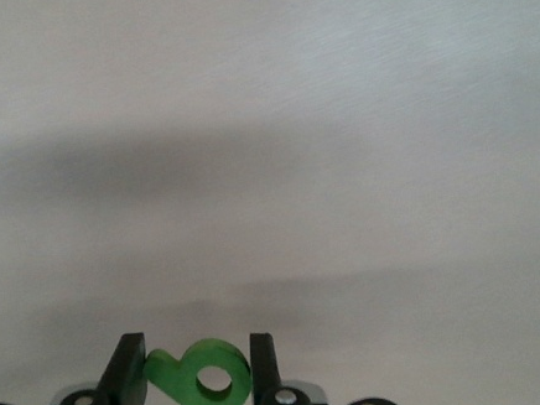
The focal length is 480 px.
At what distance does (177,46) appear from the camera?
0.184 meters

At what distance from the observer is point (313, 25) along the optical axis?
18.4 cm

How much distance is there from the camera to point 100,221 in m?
0.196

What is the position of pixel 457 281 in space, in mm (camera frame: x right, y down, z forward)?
(77, 33, 206)

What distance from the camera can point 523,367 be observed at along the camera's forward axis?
215mm

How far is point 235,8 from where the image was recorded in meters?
0.182

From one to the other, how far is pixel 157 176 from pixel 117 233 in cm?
3.0

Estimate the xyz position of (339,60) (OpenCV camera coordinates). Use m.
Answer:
(0.027, -0.056, 0.187)

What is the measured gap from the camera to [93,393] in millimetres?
117

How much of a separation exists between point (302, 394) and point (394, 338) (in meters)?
0.100

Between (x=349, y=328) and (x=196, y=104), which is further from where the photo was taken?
(x=349, y=328)

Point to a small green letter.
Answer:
[207, 379]

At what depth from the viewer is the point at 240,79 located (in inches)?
7.36

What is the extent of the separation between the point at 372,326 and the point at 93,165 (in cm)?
13.5

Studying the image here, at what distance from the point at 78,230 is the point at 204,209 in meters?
0.054

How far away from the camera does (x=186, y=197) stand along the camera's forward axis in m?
0.195

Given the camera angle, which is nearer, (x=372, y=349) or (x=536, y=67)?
(x=536, y=67)
